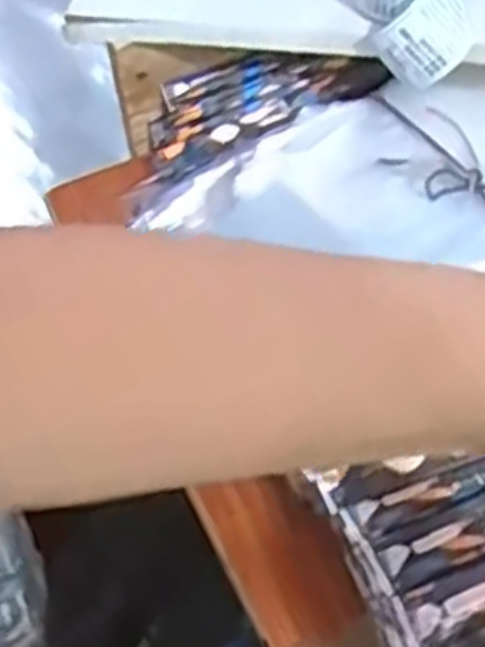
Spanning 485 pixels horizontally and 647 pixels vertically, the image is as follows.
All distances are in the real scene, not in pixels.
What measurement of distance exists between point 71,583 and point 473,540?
0.58 meters

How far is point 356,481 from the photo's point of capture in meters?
0.51

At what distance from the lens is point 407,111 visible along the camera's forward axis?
0.67 metres

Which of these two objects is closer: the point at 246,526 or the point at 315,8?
the point at 246,526

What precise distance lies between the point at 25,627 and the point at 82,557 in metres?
0.30

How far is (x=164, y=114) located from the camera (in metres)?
0.70

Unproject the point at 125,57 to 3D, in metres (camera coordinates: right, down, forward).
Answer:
(-0.082, -0.186, 0.662)

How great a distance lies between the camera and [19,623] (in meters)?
0.71

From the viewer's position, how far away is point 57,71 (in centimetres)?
107.3

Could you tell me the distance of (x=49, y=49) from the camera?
3.496 ft

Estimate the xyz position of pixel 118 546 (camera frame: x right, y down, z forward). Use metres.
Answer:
(-0.132, 0.239, 1.096)

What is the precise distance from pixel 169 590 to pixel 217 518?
0.55m

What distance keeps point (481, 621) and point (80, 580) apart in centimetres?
59.9

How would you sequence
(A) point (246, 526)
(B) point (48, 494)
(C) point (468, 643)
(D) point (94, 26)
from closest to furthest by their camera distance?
(B) point (48, 494) → (C) point (468, 643) → (A) point (246, 526) → (D) point (94, 26)

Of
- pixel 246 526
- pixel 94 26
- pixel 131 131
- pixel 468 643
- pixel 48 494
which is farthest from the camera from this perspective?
pixel 131 131

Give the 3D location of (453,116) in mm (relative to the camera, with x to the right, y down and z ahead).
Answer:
(149, -146, 653)

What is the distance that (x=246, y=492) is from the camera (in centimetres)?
54.8

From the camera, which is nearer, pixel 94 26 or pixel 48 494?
pixel 48 494

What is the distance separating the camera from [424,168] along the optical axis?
0.62m

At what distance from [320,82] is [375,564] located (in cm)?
36.2

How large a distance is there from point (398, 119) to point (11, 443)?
457mm

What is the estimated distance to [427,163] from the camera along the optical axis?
62.4 centimetres

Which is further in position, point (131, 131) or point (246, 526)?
point (131, 131)
